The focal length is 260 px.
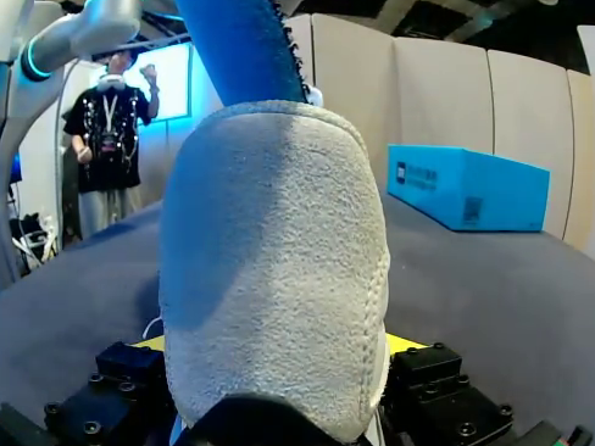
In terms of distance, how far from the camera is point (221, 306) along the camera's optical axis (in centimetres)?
6.2

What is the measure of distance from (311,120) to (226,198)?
35 mm

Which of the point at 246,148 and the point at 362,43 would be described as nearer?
the point at 246,148

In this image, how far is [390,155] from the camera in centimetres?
67.3

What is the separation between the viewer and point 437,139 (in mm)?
1698

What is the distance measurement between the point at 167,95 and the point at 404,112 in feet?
6.058

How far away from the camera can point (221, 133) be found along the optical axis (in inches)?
2.83

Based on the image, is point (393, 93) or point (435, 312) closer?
point (435, 312)

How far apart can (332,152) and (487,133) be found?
7.087 ft

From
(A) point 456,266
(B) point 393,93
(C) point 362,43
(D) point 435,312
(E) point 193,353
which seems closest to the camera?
(E) point 193,353

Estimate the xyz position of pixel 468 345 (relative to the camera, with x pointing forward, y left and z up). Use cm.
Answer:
(14.0, -12.6, -8.5)

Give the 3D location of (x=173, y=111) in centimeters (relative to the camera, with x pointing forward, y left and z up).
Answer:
(171.2, 95.1, 89.4)

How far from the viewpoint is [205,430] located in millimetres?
43

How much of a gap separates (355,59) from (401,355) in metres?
1.921

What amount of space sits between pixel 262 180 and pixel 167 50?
88.85 inches

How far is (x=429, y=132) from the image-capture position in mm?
1704

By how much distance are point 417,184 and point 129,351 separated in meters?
0.571

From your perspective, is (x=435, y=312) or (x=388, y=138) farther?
(x=388, y=138)

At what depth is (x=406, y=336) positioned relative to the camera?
159 millimetres

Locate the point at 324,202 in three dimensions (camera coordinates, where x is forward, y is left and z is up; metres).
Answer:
(0.069, -0.007, 0.005)

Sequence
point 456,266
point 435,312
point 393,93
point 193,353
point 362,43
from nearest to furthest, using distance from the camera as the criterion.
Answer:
1. point 193,353
2. point 435,312
3. point 456,266
4. point 362,43
5. point 393,93

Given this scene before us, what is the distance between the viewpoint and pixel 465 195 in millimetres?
366

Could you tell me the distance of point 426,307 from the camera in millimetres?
191
